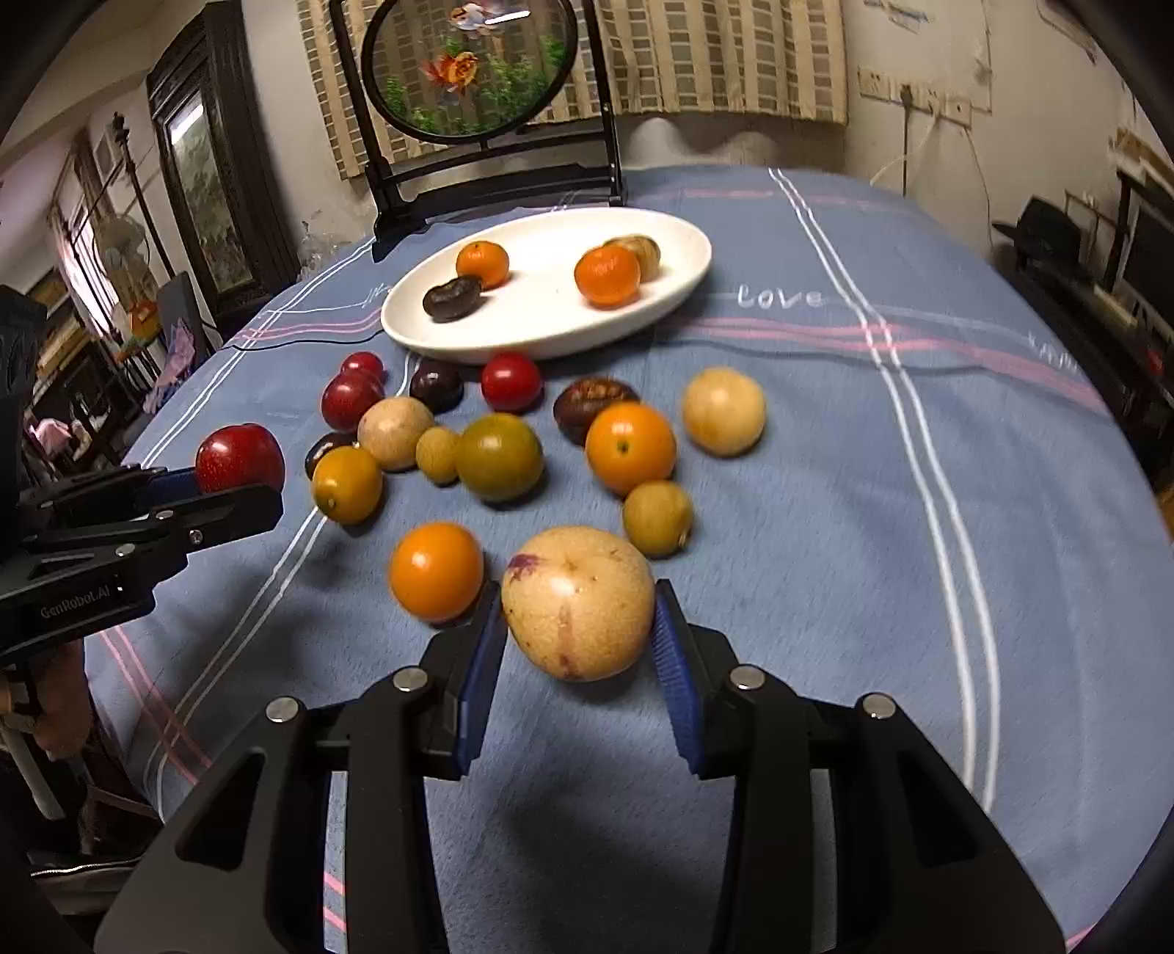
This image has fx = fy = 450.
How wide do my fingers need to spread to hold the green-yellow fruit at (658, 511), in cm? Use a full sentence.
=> The breadth of the green-yellow fruit at (658, 511) is about 2.6 cm.
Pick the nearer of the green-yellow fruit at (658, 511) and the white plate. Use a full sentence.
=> Of the green-yellow fruit at (658, 511) and the white plate, the one in front from the camera's view is the green-yellow fruit.
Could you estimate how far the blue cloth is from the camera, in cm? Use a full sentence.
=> From the viewpoint of this photo, the blue cloth is 15.6 cm away.
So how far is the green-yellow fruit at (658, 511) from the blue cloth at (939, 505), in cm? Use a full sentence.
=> In the real scene, the green-yellow fruit at (658, 511) and the blue cloth at (939, 505) are separated by 13.3 cm, point to point.
